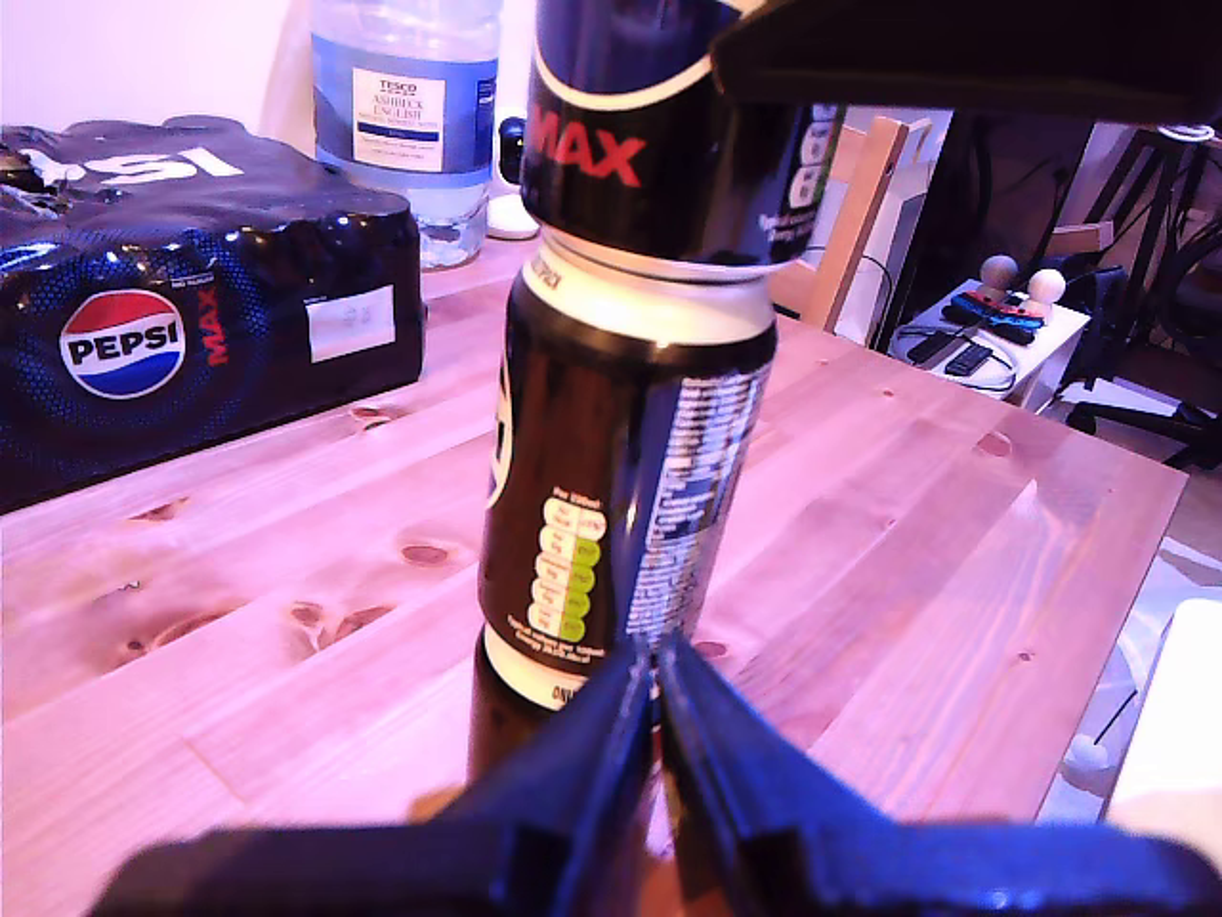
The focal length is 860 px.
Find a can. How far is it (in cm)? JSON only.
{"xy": [634, 377], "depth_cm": 18.0}
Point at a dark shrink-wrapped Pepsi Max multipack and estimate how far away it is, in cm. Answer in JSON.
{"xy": [205, 287], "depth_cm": 46.0}
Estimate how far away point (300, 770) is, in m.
0.33
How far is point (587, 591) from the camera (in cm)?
21.5
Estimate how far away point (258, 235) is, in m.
0.48
